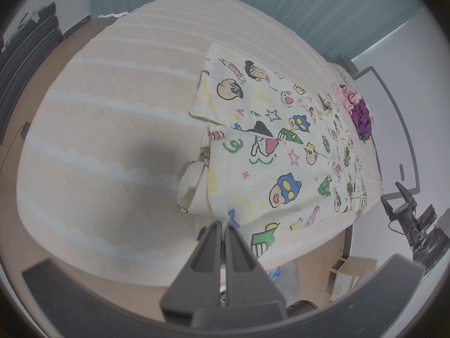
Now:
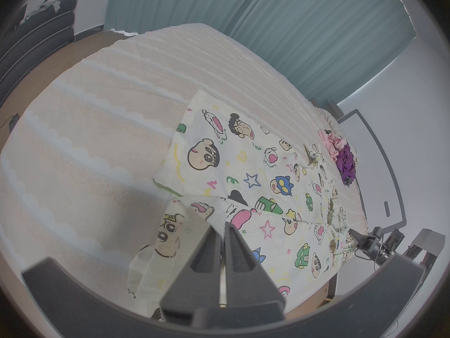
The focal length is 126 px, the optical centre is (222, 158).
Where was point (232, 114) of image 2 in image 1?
[247, 61]
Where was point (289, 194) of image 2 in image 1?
[307, 131]
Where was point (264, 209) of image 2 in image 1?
[286, 139]
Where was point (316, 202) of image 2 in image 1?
[332, 145]
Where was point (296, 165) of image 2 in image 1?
[311, 108]
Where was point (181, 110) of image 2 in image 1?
[201, 60]
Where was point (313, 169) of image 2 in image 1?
[328, 116]
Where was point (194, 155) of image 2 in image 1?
[222, 88]
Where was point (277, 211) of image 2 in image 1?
[298, 141]
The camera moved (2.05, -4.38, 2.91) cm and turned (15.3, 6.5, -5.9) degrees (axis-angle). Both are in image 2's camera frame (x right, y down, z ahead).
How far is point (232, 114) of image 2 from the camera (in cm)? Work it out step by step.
In image 1: (247, 61)
Lens distortion: too large to triangulate
Estimated depth ≈ 24.9 cm
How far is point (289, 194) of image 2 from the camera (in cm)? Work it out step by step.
In image 1: (307, 131)
Lens distortion: too large to triangulate
Estimated depth ≈ 22.2 cm
